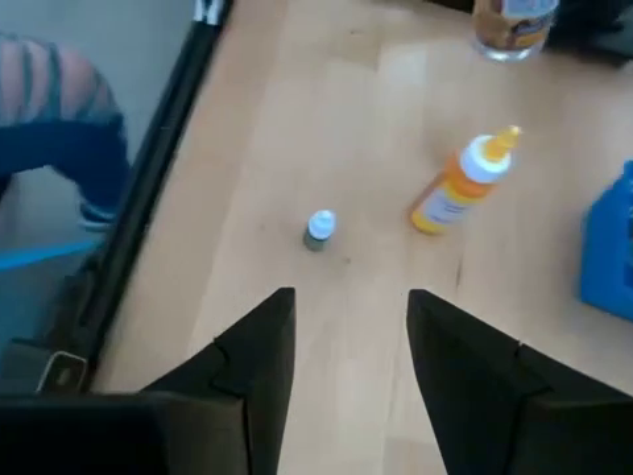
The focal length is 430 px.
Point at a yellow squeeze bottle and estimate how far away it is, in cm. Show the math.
Position in the image: (463, 184)
Edges: (450, 160), (484, 195)
Span in the image = sqrt((484 - 450)**2 + (195 - 160)**2) = 49 px
Real span ~ 3.1 cm
Depth = focal length * real span / span in the image = 430 * 3.1 / 49 = 27.2 cm
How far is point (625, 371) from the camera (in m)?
0.326
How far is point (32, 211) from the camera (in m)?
1.029
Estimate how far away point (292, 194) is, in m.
0.337
